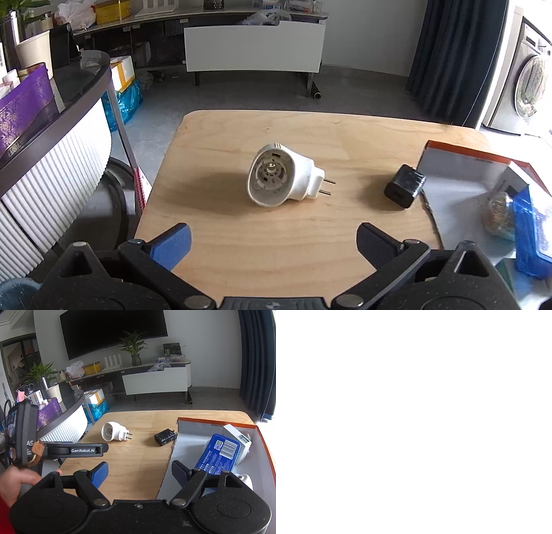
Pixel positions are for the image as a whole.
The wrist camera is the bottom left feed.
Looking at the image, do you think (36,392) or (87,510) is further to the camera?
(36,392)

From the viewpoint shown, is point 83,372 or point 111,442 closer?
point 111,442

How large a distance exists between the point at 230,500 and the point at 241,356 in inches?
68.12

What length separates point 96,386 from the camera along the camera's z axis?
145.3 centimetres

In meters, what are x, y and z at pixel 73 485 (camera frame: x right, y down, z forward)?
(-0.046, 0.044, 0.080)

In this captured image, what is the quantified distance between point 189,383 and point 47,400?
1157 millimetres

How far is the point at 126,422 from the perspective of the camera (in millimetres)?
462

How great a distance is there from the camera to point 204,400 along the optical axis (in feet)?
4.346

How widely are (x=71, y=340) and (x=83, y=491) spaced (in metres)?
2.002

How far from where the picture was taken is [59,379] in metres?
1.561

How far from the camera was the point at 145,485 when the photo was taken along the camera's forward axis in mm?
240

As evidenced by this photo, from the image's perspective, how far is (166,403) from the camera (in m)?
1.399

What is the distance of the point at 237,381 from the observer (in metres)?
1.263

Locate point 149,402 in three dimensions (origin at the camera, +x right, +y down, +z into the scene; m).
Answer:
(0.122, -0.224, 1.501)

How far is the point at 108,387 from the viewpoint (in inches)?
60.84

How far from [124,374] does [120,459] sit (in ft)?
3.730

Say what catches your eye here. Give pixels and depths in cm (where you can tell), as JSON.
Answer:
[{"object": "large dark television", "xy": [112, 328], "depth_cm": 126.7}, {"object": "curved counter", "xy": [66, 420]}, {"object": "box", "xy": [191, 439], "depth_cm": 32.3}, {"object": "purple tray", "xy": [48, 412], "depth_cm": 48.8}]

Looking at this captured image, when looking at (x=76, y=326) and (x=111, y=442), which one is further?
(x=76, y=326)
